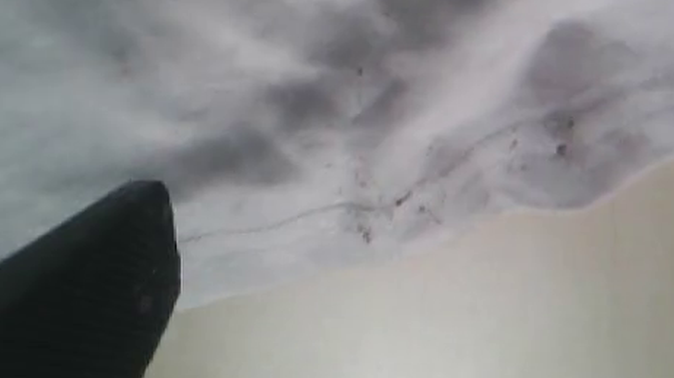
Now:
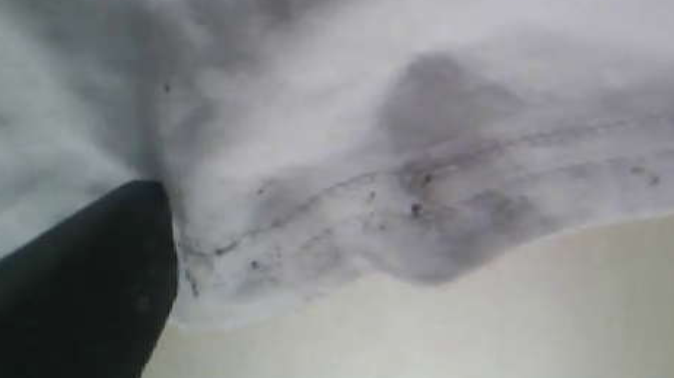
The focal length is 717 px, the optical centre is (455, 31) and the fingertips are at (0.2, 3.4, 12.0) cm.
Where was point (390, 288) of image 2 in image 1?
[528, 219]
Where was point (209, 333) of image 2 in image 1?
[381, 269]
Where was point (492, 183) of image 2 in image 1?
[618, 123]
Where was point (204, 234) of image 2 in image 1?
[388, 190]
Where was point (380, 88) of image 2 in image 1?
[525, 53]
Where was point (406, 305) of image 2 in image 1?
[541, 232]
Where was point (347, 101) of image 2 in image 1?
[503, 66]
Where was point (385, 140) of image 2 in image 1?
[528, 96]
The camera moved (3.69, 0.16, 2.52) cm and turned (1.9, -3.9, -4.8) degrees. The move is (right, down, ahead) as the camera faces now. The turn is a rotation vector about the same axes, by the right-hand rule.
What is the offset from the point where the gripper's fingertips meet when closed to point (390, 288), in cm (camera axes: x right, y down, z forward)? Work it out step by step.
In image 1: (528, 219)
Lens distortion: small
Without the rotation = (528, 219) rotated by (-1.9, 3.9, 4.8) degrees = (561, 254)
Disparity in x = 561 - 390 = 171 px
Pixels from centre = 561 - 455 = 106 px
Depth = (focal length · move right - pixels from centre · move ahead) / disparity = (717 · 3.69 - 106 · 2.52) / 171 = (2645.73 - 267.12) / 171 = 2378.61 / 171 = 13.9 cm
Right of the camera = (x - centre x) · depth / focal length = (390 - 455) · 13.9 / 717 = -1.3 cm
Down from the camera = (y - centre y) · depth / focal length = (288 - 31) · 13.9 / 717 = 5.0 cm
Offset = (right, down, depth) - fingertips = (-1.3, 5.0, 13.9) - (0.2, 3.4, 12.0) = (-1.5, 1.6, 1.9) cm
Between the fingers? no
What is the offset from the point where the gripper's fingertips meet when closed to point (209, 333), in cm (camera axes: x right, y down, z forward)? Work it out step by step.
In image 1: (381, 269)
Lens distortion: small
Without the rotation = (381, 269) rotated by (-1.9, 3.9, 4.8) degrees = (409, 289)
Disparity in x = 409 - 209 = 200 px
Pixels from centre = 409 - 455 = -46 px
Depth = (focal length · move right - pixels from centre · move ahead) / disparity = (717 · 3.69 - (-46) · 2.52) / 200 = (2645.73 - (-115.92)) / 200 = 2761.65 / 200 = 13.8 cm
Right of the camera = (x - centre x) · depth / focal length = (209 - 455) · 13.8 / 717 = -4.7 cm
Down from the camera = (y - centre y) · depth / focal length = (333 - 31) · 13.8 / 717 = 5.8 cm
Offset = (right, down, depth) - fingertips = (-4.7, 5.8, 13.8) - (0.2, 3.4, 12.0) = (-4.9, 2.4, 1.8) cm
Between the fingers? no
